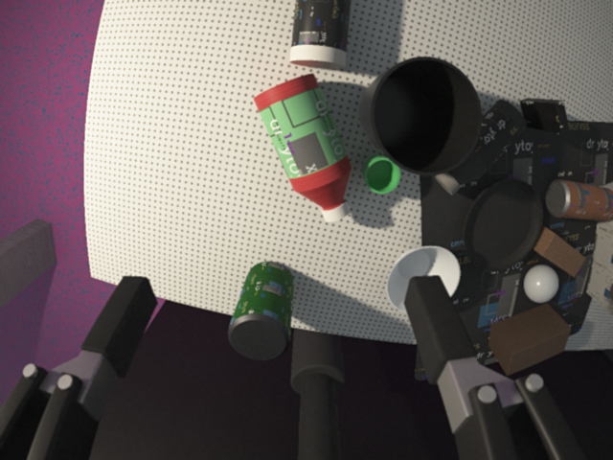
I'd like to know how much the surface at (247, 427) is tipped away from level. about 90 degrees
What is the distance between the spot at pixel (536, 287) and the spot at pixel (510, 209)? about 12.6 cm
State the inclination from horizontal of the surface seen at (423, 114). about 0 degrees
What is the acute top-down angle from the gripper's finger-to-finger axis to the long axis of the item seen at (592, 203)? about 2 degrees
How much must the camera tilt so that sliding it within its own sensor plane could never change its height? about 22 degrees
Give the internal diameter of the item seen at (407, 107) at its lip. about 9.6 cm
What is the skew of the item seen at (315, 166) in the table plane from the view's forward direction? about 24 degrees
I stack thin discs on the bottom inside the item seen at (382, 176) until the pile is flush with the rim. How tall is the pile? about 3.2 cm
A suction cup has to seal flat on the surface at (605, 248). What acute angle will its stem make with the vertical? about 90 degrees
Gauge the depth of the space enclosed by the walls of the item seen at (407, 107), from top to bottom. about 10.5 cm
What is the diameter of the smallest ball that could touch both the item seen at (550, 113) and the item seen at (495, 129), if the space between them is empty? about 2.5 cm
